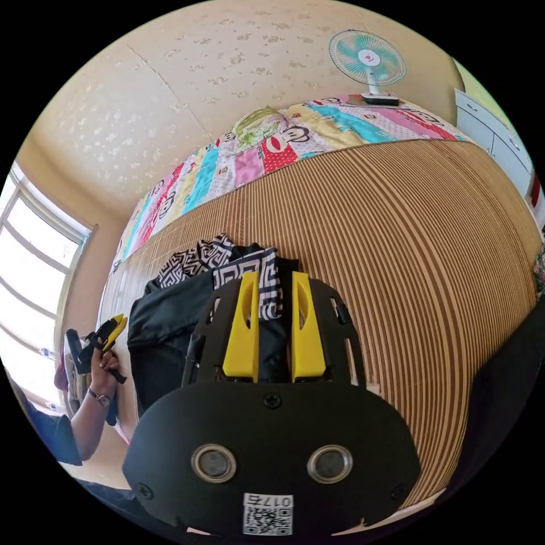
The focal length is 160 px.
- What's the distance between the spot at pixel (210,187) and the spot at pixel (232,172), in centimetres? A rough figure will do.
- I get 9 centimetres.
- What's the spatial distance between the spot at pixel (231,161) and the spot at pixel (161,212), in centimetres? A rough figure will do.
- roughly 39 centimetres
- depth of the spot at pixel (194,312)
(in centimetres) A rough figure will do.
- I'd say 25 centimetres.
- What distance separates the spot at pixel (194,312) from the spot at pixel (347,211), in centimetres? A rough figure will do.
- They're about 31 centimetres apart.
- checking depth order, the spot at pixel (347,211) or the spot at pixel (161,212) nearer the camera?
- The spot at pixel (347,211) is closer.
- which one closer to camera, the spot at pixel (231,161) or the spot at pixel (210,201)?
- It looks like the spot at pixel (210,201) is nearer.
